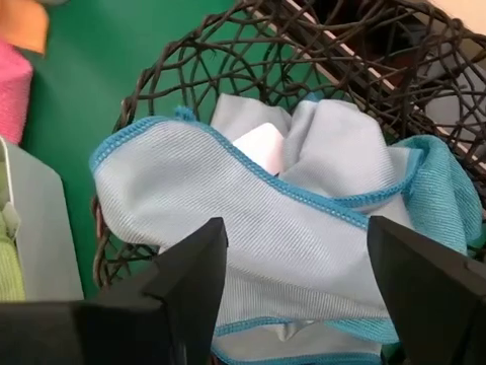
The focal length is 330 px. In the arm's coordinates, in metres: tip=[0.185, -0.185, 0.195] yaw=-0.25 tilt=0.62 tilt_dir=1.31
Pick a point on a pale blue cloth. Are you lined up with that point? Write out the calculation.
Pale blue cloth: pixel (275, 212)
Where the gripper would land if lowered vertically: (285, 249)
Offset right in the picture ≈ -0.005 m
Offset up in the picture ≈ 0.018 m
Picture right, in the arm's axes = (cos(yaw), sin(yaw)) = (cos(-0.25), sin(-0.25)) = (0.969, -0.247)
Picture up, in the arm's axes = (-sin(yaw), cos(yaw)) = (0.247, 0.969)
Move = offset right * picture right + offset up * picture up = -0.005 * (0.969, -0.247) + 0.018 * (0.247, 0.969) = (0.000, 0.019) m
New position = tip + move = (0.185, -0.185) + (0.000, 0.019) = (0.185, -0.166) m
Length of the move = sqrt(0.000^2 + 0.019^2) = 0.019 m
Lined up (within 0.02 m)? 0.019 < 0.02, so yes
